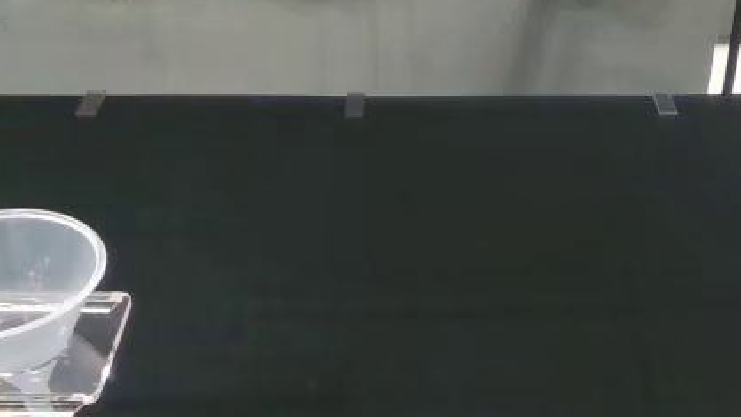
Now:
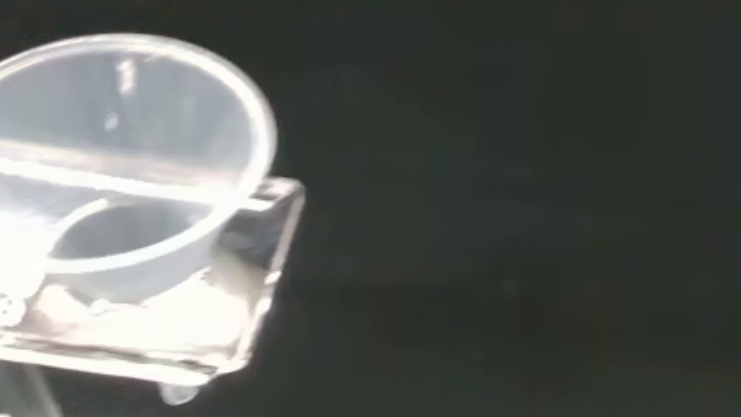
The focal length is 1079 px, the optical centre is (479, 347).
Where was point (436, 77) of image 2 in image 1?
[239, 246]
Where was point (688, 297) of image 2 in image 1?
[439, 376]
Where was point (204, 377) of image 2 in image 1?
[69, 412]
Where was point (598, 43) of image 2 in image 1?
[363, 211]
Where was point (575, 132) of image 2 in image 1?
[349, 274]
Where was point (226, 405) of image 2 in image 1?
out of view
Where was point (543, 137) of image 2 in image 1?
[325, 280]
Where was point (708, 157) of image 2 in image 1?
[449, 280]
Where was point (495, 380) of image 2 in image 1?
out of view
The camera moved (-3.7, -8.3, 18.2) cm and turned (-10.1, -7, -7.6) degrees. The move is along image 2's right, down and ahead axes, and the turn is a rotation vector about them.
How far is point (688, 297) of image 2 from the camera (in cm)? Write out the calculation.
Match in image 1: (439, 376)
Lens distortion: small
With the camera's turn undone = (439, 376) rotated by (10.1, 7, 7.6) degrees = (581, 188)
Parallax in y = 188 - 297 = -109 px
Pixels from centre = 188 - 347 = -159 px
Depth = (focal length × move down - pixels from centre × move ahead) / parallax = (1079 × (-8.3) - (-159) × 18.2) / (-109) = (-8955.7 - (-2893.8)) / (-109) = -6061.9 / (-109) = 55.6 cm
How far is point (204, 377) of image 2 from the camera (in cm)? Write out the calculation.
Match in image 1: (69, 412)
Lens distortion: small
With the camera's turn undone = (69, 412) rotated by (10.1, 7, 7.6) degrees = (218, 178)
Parallax in y = 178 - 377 = -199 px
Pixels from centre = 178 - 347 = -169 px
Depth = (focal length × move down - pixels from centre × move ahead) / parallax = (1079 × (-8.3) - (-169) × 18.2) / (-199) = (-8955.7 - (-3075.8)) / (-199) = -5879.9 / (-199) = 29.5 cm
